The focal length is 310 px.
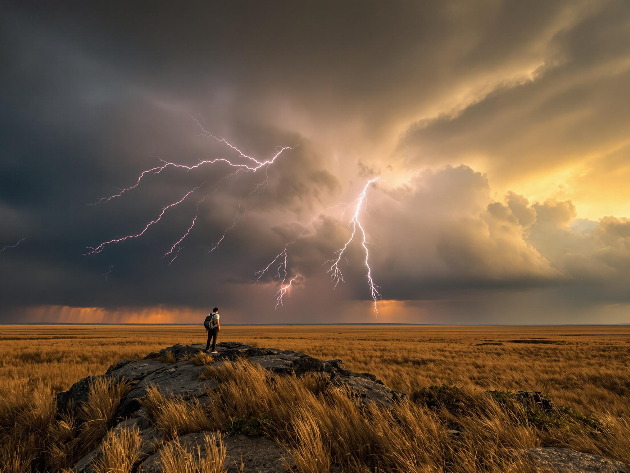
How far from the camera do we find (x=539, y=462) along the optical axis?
11.4ft

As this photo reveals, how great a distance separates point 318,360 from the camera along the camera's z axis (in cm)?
818

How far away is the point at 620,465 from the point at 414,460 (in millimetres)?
2367

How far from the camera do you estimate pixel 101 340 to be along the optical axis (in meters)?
54.4

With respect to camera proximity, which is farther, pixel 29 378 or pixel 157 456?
pixel 29 378

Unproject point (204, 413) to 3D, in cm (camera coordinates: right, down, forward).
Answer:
(-206, 334, 574)

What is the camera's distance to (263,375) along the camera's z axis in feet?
23.3

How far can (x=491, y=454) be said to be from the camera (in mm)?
3589

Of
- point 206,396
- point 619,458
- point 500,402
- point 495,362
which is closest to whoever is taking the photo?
point 619,458

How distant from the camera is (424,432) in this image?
14.0 ft

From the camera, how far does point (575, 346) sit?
41.5 m

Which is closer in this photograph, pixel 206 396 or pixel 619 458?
pixel 619 458

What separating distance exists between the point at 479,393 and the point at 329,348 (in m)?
33.3

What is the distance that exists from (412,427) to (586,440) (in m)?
2.33

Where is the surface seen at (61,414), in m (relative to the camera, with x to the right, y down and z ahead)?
(-5.63, 4.01, 6.82)

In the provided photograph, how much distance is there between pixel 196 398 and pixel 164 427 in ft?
4.47

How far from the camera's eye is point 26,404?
743cm

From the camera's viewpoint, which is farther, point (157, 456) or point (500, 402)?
point (500, 402)

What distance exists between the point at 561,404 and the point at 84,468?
50.2 feet

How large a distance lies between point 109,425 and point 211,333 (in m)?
8.85

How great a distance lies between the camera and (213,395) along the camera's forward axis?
21.0 ft

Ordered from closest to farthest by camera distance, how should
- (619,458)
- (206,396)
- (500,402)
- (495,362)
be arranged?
(619,458)
(500,402)
(206,396)
(495,362)

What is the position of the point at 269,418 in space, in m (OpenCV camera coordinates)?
(-0.78, 3.15, 5.25)
